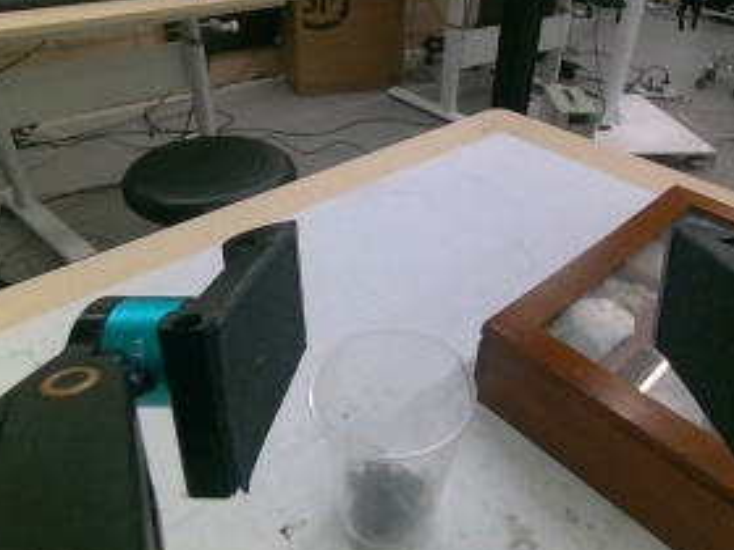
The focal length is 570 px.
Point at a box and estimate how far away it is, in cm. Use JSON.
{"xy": [342, 22], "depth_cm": 248.6}
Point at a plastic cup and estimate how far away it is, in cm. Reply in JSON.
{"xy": [394, 386], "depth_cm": 27.1}
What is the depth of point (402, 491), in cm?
23.0
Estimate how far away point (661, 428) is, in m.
0.274
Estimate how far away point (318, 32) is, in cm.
246.0
